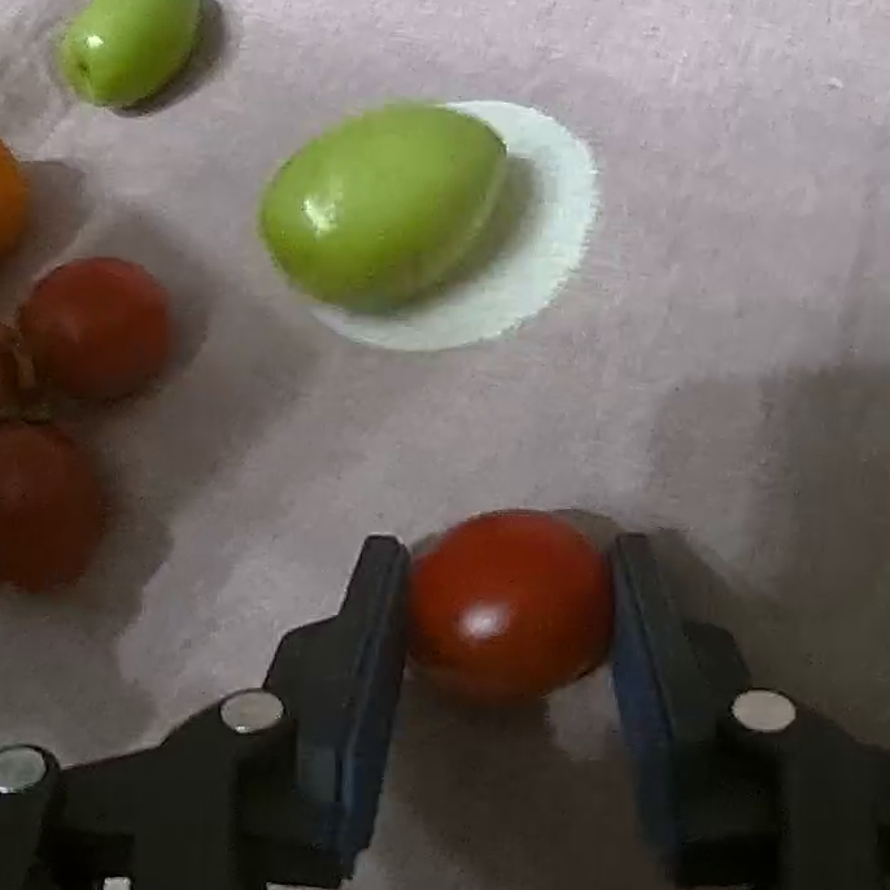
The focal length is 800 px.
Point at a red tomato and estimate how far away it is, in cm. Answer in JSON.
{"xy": [510, 606], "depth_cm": 10.2}
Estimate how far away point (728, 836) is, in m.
0.064
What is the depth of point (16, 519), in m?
0.117
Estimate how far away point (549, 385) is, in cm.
14.0
